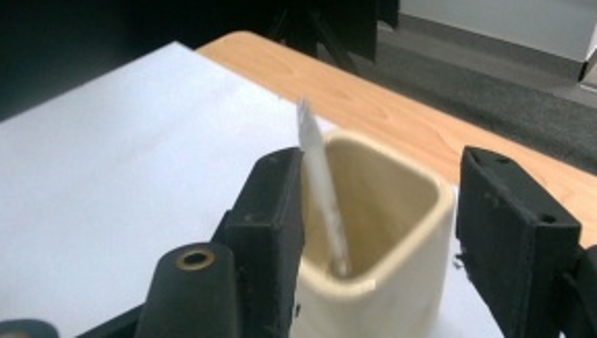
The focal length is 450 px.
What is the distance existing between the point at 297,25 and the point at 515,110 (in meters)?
0.768

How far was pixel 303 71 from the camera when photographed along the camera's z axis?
1.742ft

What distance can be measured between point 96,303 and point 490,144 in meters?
0.339

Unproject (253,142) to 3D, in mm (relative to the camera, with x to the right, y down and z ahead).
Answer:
(-39, -25, 414)

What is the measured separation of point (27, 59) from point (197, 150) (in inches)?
25.21

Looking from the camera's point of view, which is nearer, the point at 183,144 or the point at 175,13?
the point at 183,144

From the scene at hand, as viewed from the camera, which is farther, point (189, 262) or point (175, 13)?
point (175, 13)

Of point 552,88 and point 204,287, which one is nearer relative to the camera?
point 204,287

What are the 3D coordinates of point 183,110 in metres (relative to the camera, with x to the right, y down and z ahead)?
(-0.114, -0.058, 0.463)

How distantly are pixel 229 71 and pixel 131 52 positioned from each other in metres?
0.619

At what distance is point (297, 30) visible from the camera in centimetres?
150.3

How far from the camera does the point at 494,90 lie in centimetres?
149.5

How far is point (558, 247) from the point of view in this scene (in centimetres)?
6.7

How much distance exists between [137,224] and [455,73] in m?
1.469

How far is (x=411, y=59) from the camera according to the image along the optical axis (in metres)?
1.700

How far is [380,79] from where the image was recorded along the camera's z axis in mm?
1617

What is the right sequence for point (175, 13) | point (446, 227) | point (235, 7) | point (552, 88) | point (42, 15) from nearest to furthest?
point (446, 227) < point (42, 15) < point (175, 13) < point (235, 7) < point (552, 88)

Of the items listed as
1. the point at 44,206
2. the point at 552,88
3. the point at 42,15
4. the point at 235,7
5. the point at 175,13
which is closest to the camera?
the point at 44,206

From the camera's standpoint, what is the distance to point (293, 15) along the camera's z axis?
1458mm

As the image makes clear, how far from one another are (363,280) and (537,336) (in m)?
0.099

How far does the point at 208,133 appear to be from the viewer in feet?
1.410

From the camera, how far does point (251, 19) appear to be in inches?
51.48

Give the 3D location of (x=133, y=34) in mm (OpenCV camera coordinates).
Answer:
(-359, -297, 1019)
